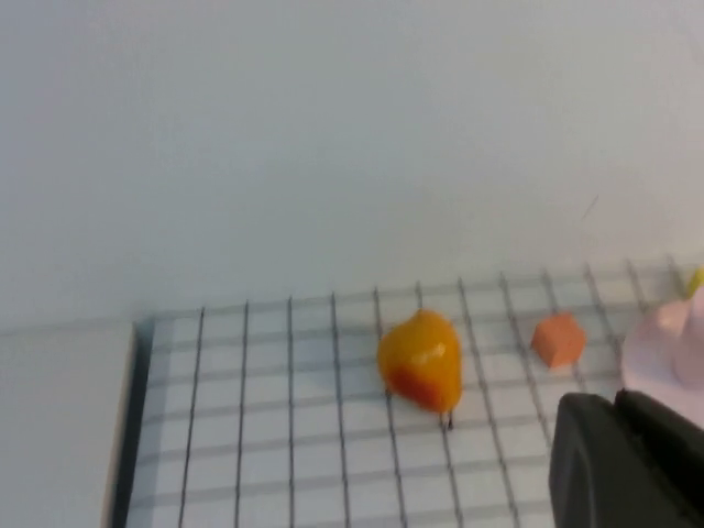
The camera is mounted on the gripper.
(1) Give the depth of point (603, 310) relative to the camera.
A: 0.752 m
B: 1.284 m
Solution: A: 0.752 m
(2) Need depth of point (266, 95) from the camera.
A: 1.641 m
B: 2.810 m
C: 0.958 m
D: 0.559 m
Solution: D: 0.559 m
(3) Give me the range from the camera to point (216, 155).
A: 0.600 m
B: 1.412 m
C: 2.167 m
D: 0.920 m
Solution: A: 0.600 m
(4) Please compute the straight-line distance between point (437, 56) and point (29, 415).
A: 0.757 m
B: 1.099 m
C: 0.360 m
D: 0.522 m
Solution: D: 0.522 m
